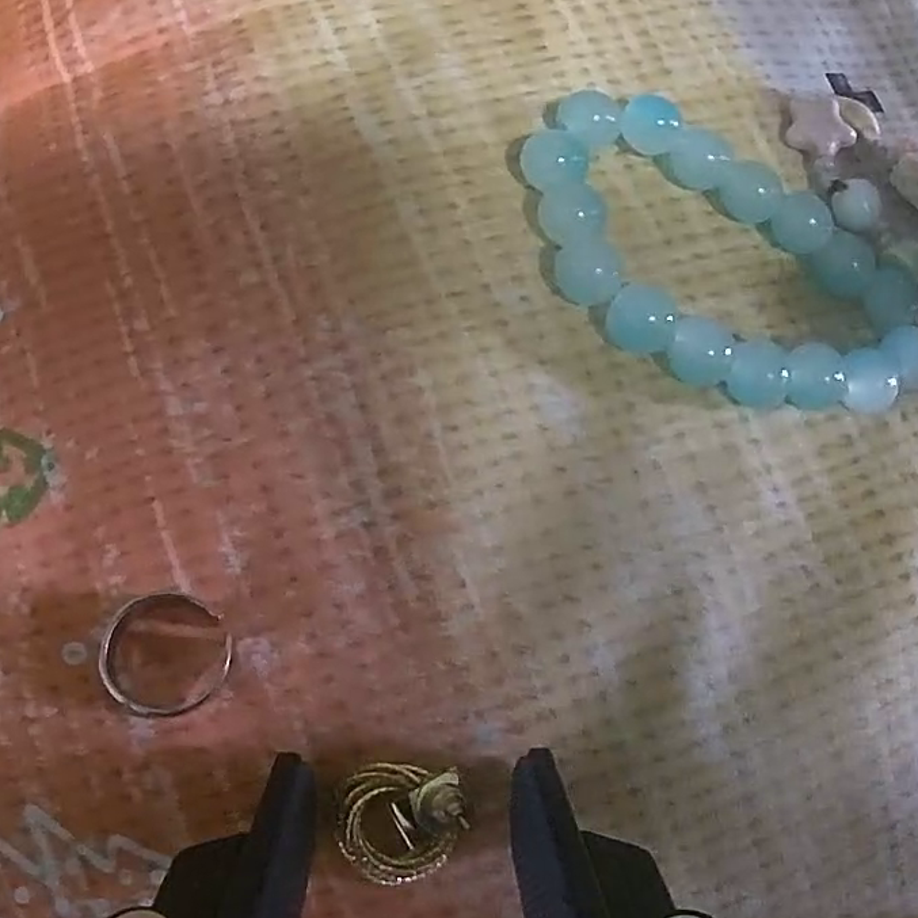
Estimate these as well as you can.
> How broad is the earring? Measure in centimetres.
~2 centimetres
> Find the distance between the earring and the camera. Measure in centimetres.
~12 centimetres
